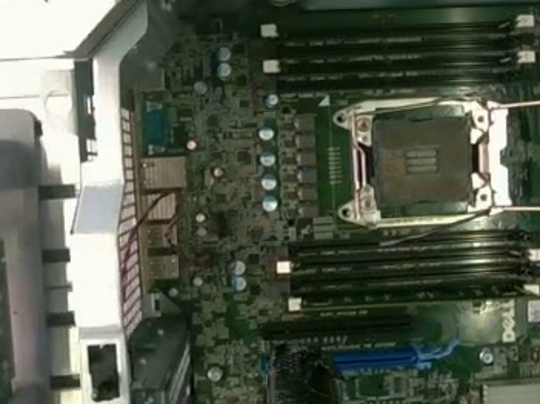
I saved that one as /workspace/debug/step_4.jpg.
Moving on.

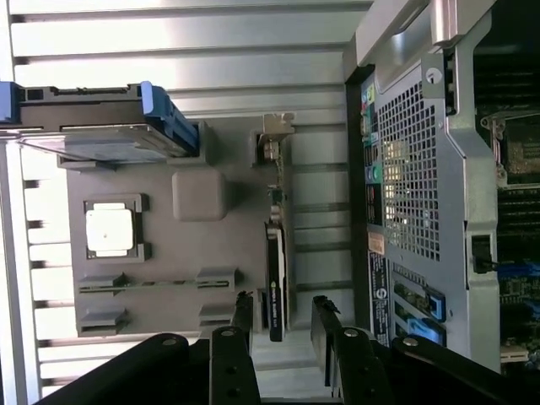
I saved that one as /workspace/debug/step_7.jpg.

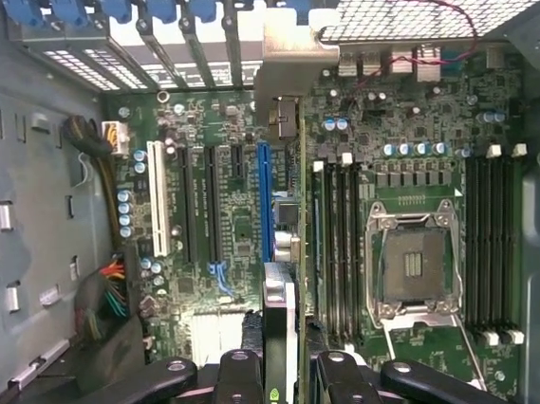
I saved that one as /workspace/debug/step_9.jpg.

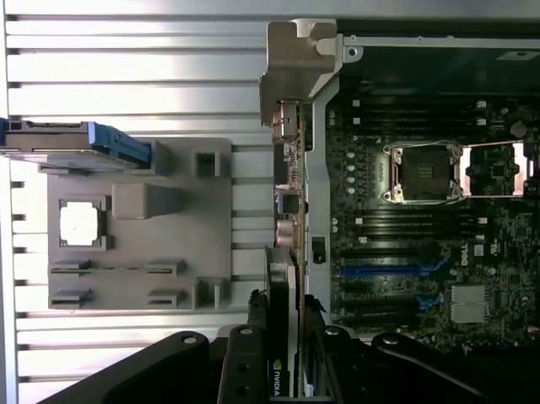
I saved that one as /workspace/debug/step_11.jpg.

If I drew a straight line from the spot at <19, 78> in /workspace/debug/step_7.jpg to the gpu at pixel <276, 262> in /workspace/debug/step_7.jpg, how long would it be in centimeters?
They're about 31.1 cm apart.

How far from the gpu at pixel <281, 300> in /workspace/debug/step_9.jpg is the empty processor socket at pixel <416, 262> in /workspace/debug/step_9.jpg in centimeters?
Roughly 20.3 cm.

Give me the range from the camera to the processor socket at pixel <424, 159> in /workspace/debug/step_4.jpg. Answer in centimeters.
35.8 cm.

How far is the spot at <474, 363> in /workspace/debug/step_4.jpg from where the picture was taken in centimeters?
Looks like 36.8 cm.

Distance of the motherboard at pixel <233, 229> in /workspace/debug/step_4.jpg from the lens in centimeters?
I'd say 35.9 cm.

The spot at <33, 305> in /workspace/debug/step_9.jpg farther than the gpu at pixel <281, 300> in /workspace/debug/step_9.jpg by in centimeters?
That's about 5.3 cm.

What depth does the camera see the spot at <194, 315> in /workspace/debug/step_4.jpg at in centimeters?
Depth: 36.3 cm.

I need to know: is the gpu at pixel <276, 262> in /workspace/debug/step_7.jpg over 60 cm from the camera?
no

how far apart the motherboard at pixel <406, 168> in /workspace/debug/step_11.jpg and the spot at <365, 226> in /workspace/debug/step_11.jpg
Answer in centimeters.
8.5 cm or so.

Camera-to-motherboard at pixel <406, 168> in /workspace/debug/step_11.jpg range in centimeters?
Maybe 39.3 cm.

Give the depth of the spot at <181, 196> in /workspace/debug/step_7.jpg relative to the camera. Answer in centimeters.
Close to 18.4 cm.

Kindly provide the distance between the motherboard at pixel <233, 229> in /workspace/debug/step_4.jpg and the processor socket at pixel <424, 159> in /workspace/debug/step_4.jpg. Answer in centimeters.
It's about 12.1 cm.

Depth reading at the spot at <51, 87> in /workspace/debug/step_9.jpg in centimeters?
It's about 21.3 cm away.

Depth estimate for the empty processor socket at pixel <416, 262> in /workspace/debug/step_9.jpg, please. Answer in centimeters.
Looks like 30.0 cm.

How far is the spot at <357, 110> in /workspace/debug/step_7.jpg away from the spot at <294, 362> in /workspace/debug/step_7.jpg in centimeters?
Around 25.9 cm.

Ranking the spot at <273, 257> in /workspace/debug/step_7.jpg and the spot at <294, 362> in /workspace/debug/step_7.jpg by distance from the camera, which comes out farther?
I think the spot at <294, 362> in /workspace/debug/step_7.jpg.

